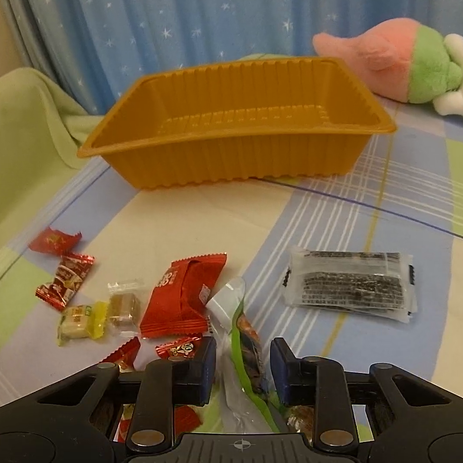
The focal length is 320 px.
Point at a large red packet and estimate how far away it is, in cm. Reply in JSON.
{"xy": [182, 301], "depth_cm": 19.8}
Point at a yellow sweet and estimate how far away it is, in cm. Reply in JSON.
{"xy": [81, 321], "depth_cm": 21.1}
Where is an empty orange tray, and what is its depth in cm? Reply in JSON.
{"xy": [238, 129], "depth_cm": 23.3}
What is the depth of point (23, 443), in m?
0.05
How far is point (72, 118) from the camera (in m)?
0.99
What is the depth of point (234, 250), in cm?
25.0
